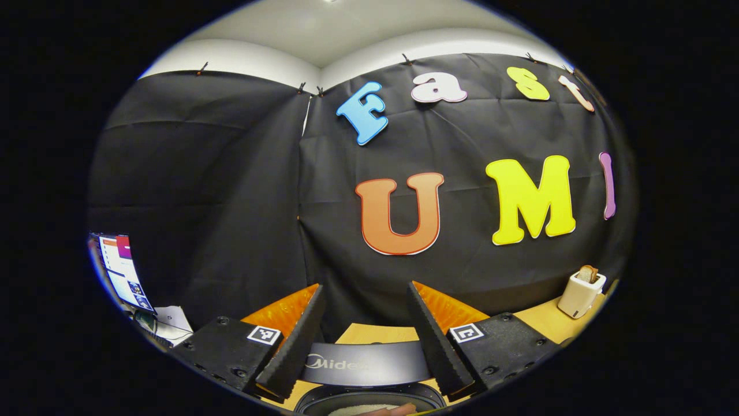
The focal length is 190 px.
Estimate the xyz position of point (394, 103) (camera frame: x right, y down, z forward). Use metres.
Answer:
(0.112, -0.505, 0.641)

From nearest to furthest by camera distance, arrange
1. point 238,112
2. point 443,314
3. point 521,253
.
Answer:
point 443,314
point 521,253
point 238,112

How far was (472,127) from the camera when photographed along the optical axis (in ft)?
1.588

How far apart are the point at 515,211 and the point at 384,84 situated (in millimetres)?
799

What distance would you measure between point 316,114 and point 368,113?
0.308 metres

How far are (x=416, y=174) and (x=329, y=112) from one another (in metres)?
0.574

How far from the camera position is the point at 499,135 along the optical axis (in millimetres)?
434

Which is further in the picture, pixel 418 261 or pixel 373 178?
pixel 373 178

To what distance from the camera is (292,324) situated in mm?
82

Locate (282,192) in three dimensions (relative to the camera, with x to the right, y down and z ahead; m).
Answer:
(-0.372, -0.087, 0.727)

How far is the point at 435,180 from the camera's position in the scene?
0.568 metres

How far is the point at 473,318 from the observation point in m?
0.079

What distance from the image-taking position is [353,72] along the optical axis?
748 millimetres

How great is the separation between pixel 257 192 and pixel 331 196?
0.318 m

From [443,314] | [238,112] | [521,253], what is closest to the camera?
[443,314]

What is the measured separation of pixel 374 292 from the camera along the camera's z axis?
24.39 inches

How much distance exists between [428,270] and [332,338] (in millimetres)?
624

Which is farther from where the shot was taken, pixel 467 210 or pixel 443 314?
pixel 467 210

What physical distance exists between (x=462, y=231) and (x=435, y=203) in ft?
0.448

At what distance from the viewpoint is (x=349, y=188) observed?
0.708 metres

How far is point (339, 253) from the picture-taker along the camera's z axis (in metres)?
0.674

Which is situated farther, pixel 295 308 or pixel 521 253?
pixel 521 253

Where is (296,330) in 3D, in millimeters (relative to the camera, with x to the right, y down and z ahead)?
(-40, 77, 76)
